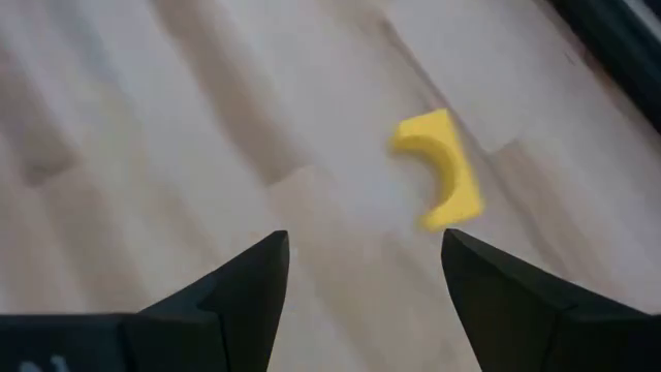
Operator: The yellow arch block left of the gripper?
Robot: No.
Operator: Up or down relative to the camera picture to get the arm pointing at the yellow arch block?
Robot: Direction: up.
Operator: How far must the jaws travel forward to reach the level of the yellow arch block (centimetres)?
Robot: About 8.2 centimetres along the axis.
